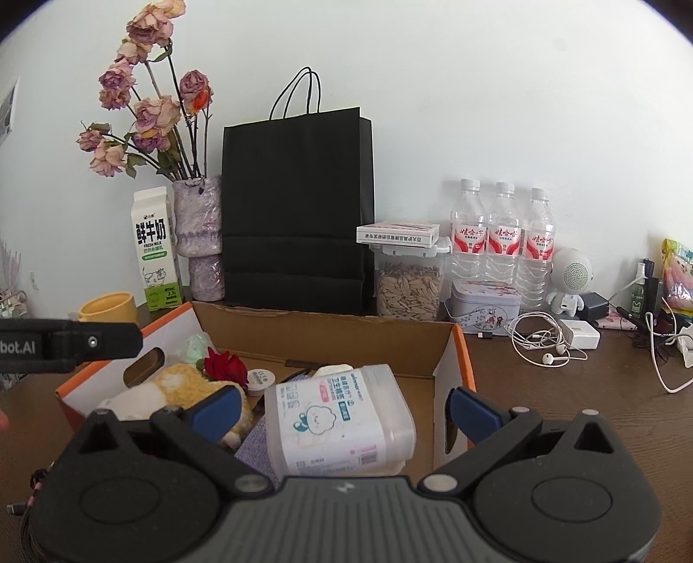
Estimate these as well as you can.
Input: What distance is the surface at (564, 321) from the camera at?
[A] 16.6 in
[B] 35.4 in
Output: [A]
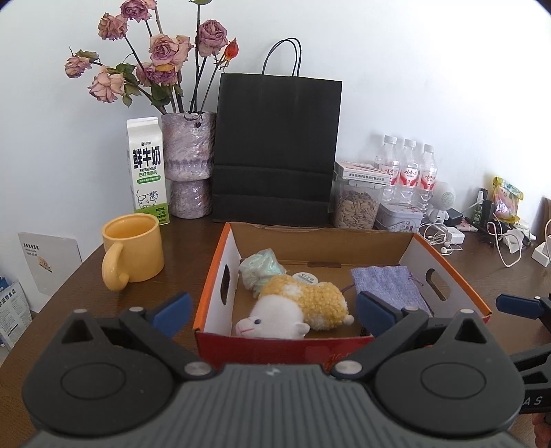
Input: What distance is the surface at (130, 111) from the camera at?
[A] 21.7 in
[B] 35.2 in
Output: [A]
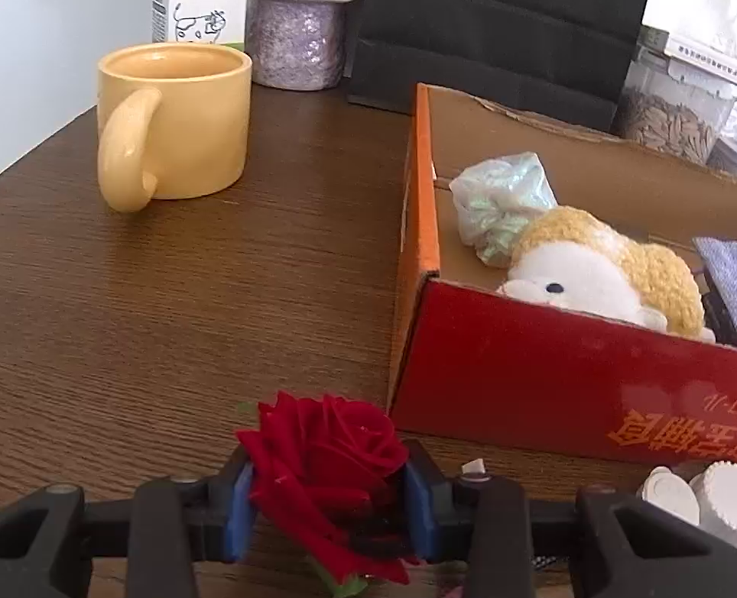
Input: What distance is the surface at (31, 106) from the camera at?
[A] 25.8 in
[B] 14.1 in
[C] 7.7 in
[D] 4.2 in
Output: [A]
